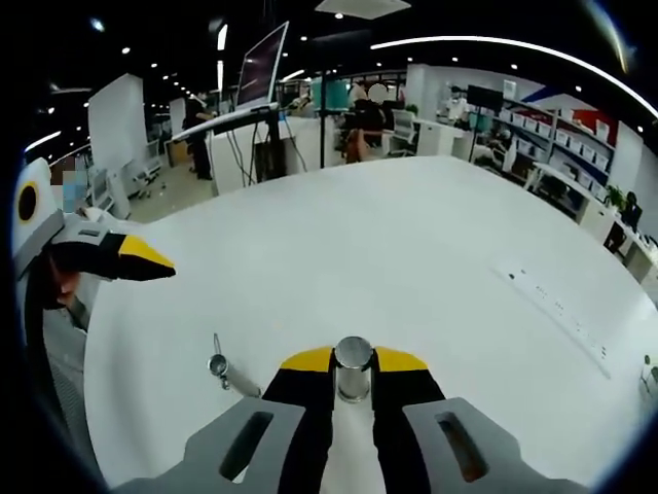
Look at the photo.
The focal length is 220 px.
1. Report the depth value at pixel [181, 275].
22.9 centimeters
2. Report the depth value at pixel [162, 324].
16.7 centimeters
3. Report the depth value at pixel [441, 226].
32.7 centimeters
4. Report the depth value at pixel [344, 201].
38.5 centimeters
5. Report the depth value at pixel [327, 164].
210.1 centimeters
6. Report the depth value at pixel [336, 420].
12.2 centimeters
